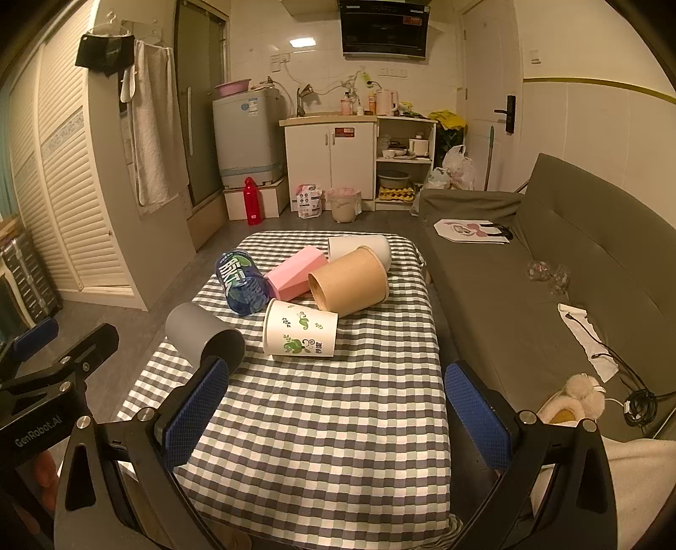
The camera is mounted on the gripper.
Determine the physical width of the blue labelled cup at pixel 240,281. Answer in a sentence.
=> That'd be about 61 mm.
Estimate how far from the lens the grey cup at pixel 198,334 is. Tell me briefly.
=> Approximately 258 mm.
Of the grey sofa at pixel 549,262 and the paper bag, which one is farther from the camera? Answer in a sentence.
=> My answer is the paper bag.
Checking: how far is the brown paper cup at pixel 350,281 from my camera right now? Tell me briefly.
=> 337 mm from the camera.
